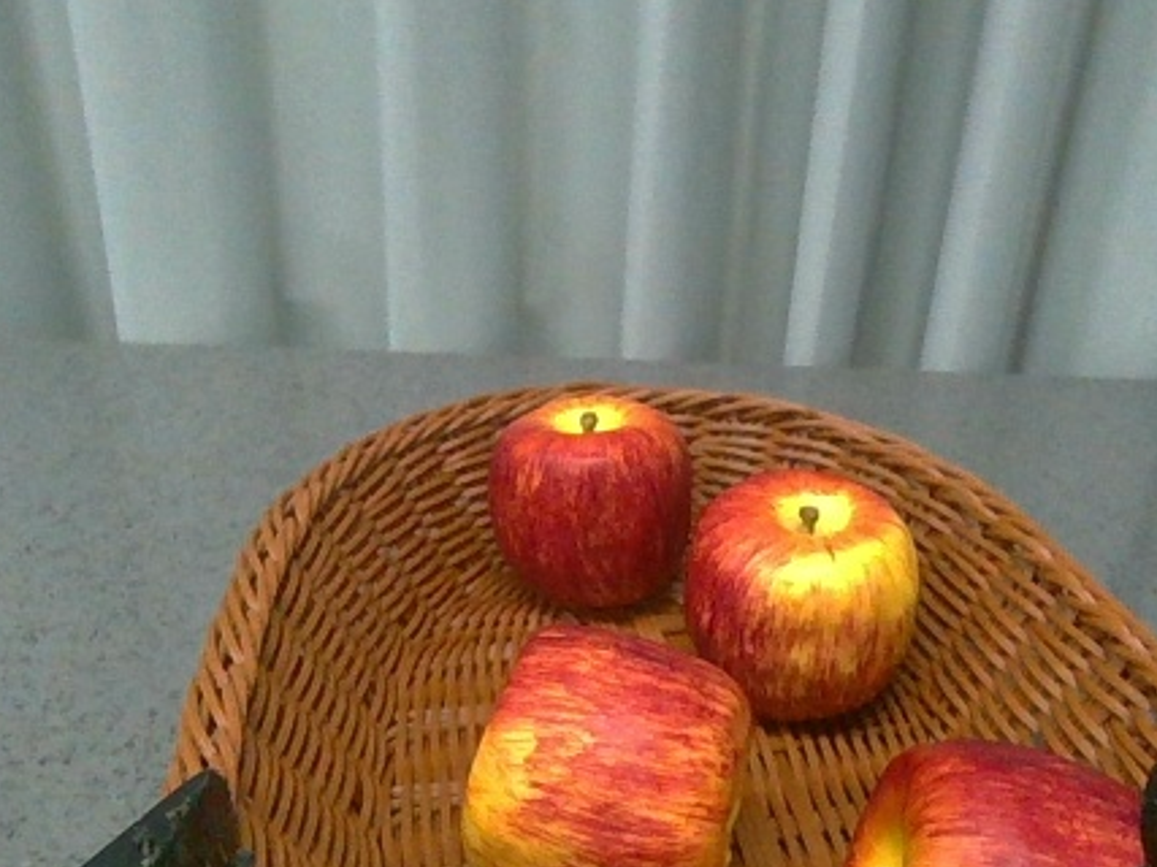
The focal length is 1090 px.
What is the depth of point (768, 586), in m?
0.300
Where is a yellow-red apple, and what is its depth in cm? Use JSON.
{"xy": [803, 573], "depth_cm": 29.8}
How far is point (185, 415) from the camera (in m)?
0.568
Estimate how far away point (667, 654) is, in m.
0.249
